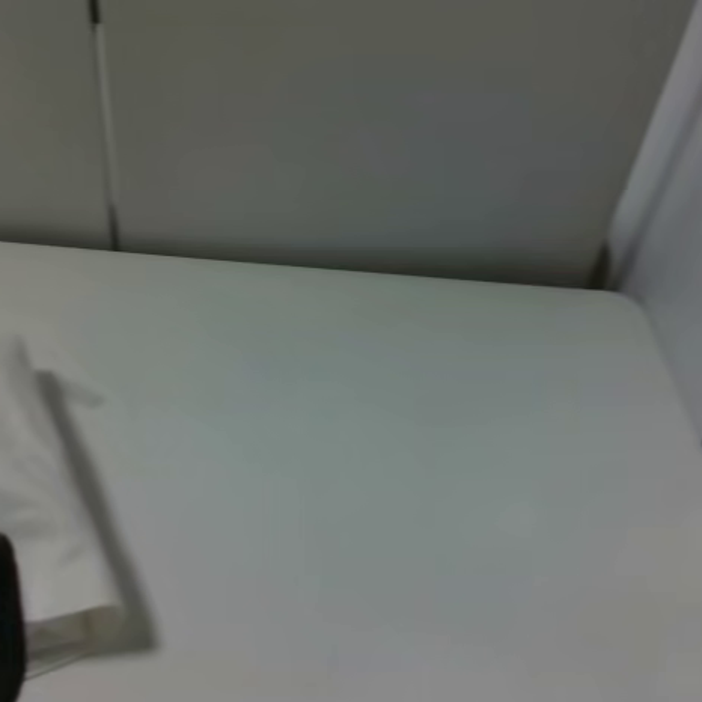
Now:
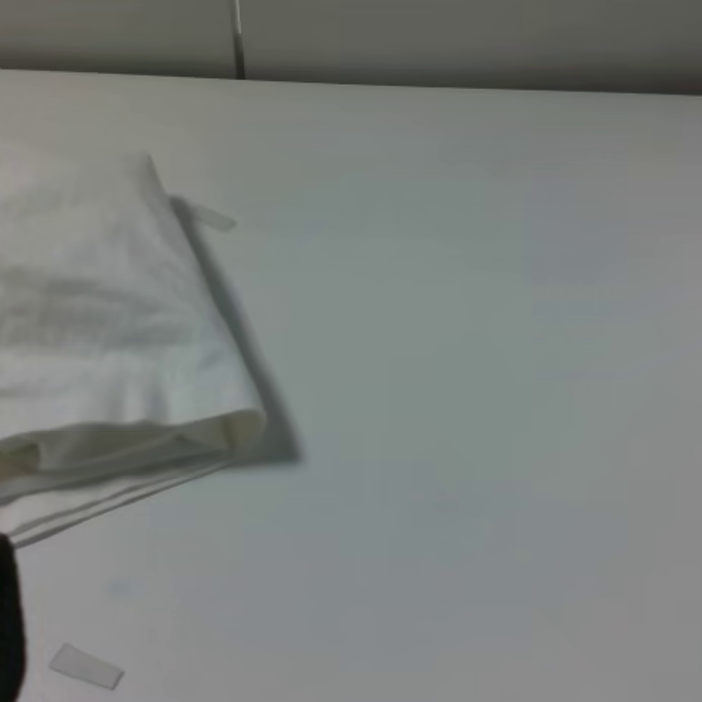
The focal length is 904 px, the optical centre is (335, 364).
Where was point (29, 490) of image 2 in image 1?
out of view
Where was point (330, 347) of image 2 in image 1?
[185, 530]
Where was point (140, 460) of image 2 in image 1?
out of view
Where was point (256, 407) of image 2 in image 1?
[115, 601]
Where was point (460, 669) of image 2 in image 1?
out of view
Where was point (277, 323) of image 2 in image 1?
[137, 506]
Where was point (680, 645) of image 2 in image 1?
out of view
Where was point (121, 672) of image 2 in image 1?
out of view
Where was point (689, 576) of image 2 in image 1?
out of view
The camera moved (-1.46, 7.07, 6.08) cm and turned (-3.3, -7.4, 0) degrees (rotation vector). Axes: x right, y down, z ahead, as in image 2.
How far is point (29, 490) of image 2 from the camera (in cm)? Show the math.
Same point in image 1: out of view, so can't triangulate
Estimated depth ≈ 38.1 cm
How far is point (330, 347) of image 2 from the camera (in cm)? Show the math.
Same point in image 1: (185, 530)
Lens distortion: small
With the camera's turn undone = (185, 530) rotated by (3.3, 7.4, 0) degrees = (304, 475)
Parallax in y = 475 − 347 = 128 px
Pixels from centre = 475 − 364 = 111 px
Depth = (focal length × move down − pixels from centre × move ahead) / parallax = (904 × 7.07 − 111 × 6.08) / 128 = (6391.28 − 674.88) / 128 = 5716.4 / 128 = 44.7 cm
